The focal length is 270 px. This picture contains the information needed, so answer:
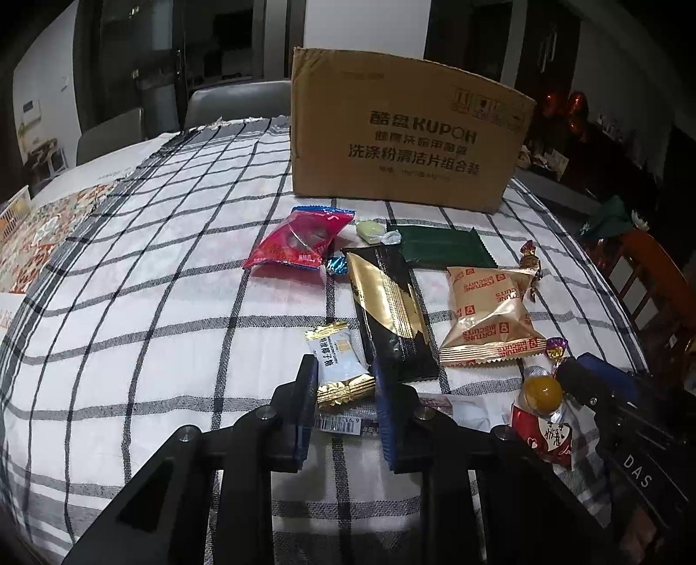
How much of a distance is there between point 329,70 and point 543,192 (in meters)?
2.544

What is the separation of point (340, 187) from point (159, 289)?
7.34 inches

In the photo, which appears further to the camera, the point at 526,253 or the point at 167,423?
the point at 526,253

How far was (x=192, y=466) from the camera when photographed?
5.1cm

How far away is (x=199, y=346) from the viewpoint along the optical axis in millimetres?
141

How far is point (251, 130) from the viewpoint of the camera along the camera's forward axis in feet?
1.508

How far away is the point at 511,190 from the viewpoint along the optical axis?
1.120 ft

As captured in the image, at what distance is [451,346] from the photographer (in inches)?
5.51

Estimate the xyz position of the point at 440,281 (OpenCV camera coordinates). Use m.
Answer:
(0.071, -0.011, 0.191)

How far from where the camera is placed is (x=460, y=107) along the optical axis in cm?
17.6

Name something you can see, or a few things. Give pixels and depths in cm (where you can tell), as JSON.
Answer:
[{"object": "checked cloth", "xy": [174, 270], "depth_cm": 18.0}, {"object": "white basket", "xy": [13, 213]}, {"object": "white-and-gold candy", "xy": [342, 370], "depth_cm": 12.4}, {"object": "patterned mat", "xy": [57, 230]}]

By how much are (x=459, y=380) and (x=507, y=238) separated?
7.27 inches

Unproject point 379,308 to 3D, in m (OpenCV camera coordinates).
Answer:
(0.018, 0.007, 0.144)

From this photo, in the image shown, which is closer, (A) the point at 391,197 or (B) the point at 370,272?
(B) the point at 370,272

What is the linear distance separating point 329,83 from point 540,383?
262 millimetres

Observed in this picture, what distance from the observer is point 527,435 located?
0.101m

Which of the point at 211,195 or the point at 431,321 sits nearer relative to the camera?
the point at 431,321

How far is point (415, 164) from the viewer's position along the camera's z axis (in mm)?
226
